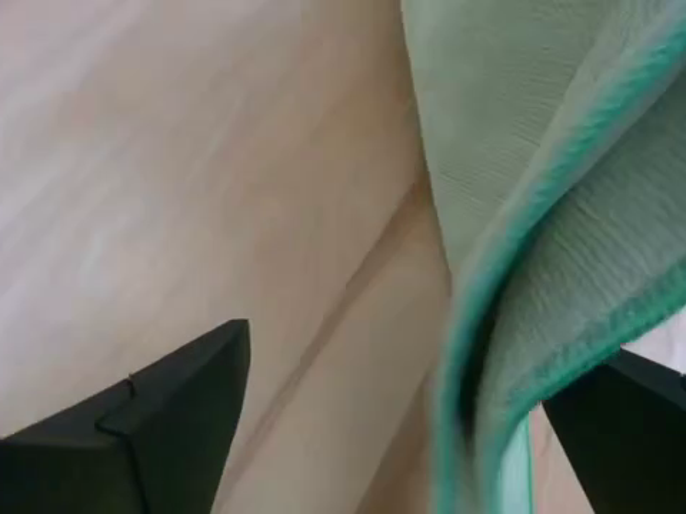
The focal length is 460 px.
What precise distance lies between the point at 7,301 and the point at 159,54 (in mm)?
94

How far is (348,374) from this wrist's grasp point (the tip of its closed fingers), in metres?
0.065

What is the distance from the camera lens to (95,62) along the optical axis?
15.2 cm

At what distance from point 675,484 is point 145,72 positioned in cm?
17.7

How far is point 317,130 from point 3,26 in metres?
0.105

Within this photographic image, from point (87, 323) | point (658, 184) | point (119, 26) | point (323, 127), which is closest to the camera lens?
point (658, 184)

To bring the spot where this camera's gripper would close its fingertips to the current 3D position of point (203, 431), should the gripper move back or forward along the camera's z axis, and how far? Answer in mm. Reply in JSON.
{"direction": "back", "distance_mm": 29}

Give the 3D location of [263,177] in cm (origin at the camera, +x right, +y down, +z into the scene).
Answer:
(-2.9, -2.9, 17.1)

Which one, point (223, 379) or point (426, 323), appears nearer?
point (223, 379)

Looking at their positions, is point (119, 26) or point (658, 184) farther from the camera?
point (119, 26)

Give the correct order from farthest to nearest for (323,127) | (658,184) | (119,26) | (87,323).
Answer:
(323,127) → (119,26) → (87,323) → (658,184)

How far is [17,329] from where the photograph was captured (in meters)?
0.127

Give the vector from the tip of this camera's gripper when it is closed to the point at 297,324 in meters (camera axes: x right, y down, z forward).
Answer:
(-0.028, 0.004, 0.055)

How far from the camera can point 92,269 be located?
13.9 centimetres

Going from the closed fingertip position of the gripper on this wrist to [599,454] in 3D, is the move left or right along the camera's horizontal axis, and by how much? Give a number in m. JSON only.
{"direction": "right", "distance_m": 0.034}

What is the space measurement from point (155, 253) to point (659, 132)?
135mm

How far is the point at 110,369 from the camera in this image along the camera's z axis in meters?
0.135

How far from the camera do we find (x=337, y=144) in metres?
0.189

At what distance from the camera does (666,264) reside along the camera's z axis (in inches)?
2.72

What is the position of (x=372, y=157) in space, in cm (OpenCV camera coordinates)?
(1.2, -4.2, 19.5)

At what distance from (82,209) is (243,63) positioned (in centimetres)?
8.1

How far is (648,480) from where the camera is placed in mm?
69

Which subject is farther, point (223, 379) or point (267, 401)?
point (267, 401)

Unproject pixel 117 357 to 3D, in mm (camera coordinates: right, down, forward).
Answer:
(-67, 30, 137)

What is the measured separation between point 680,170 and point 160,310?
136 millimetres

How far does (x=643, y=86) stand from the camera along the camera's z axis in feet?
0.224

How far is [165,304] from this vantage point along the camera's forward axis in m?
0.146
